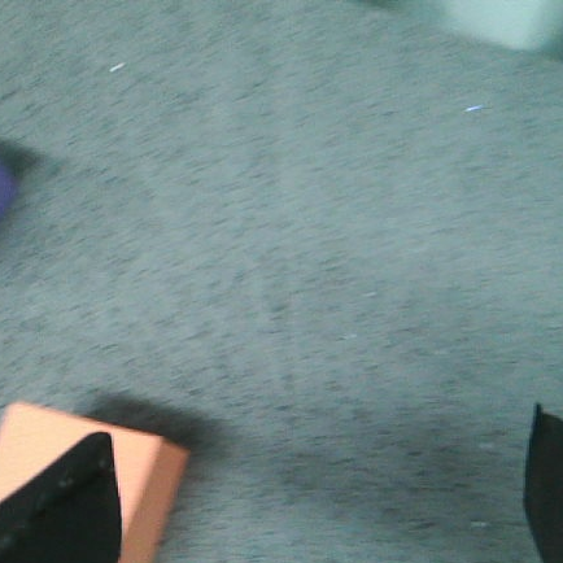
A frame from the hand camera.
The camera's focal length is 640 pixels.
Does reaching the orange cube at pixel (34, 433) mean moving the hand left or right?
For alignment with the orange cube at pixel (34, 433), the direction of travel is left.
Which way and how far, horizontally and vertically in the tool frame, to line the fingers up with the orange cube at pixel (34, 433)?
Aligning the claw with the orange cube at pixel (34, 433) in the tool frame takes 11 cm to the left and 7 cm down.
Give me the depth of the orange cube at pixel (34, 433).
The camera's distance to the orange cube at pixel (34, 433) comes out to 25 cm.
